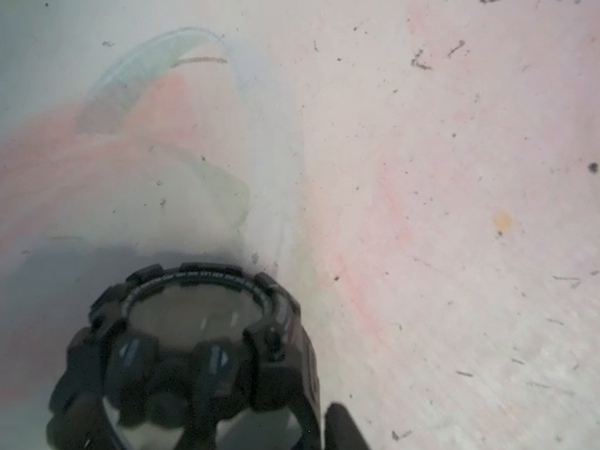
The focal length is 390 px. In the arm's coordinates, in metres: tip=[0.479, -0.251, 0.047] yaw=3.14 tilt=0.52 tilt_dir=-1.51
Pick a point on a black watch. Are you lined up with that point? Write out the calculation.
Black watch: pixel (188, 377)
Spot straight below the gripper: (273, 360)
Gap right in the image ≈ -0.017 m
Gap up in the image ≈ 0.012 m, ignoring height (the point only appears below the landing spot because of the viewpoint)
Image right, in the arm's axes = (cos(yaw), sin(yaw)) = (cos(3.14), sin(3.14)) = (-1.000, 0.002)
Image up, in the arm's axes = (-sin(yaw), cos(yaw)) = (-0.002, -1.000)
Move = gap right × image right + gap up × image up = -0.017 × (-1.000, 0.002) + 0.012 × (-0.002, -1.000) = (0.017, -0.012) m
Target = tip + move = (0.479, -0.251) + (0.017, -0.012) = (0.496, -0.263) m
Distance to move = √(0.017² + (-0.012)²) = 0.021 m
Lined up (within 0.02 m)? 0.021 ≥ 0.02, so no
